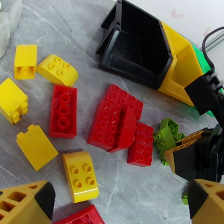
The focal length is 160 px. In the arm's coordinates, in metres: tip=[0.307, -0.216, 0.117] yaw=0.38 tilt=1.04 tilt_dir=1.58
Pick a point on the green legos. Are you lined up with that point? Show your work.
Green legos: at (166, 135)
Where the gripper would land if lowered vertically: (80, 186)
Gap right in the image ≈ 0.133 m
Gap up in the image ≈ 0.082 m
Image right, in the arm's axes = (cos(yaw), sin(yaw)) = (cos(0.38), sin(0.38)) = (0.929, 0.371)
Image up, in the arm's axes = (-sin(yaw), cos(yaw)) = (-0.371, 0.929)
Move = gap right × image right + gap up × image up = 0.133 × (0.929, 0.371) + 0.082 × (-0.371, 0.929) = (0.093, 0.126) m
Target = tip + move = (0.307, -0.216) + (0.093, 0.126) = (0.400, -0.090) m
Distance to move = √(0.093² + 0.126²) = 0.157 m
Lined up (within 0.02 m)? 0.157 ≥ 0.02, so no
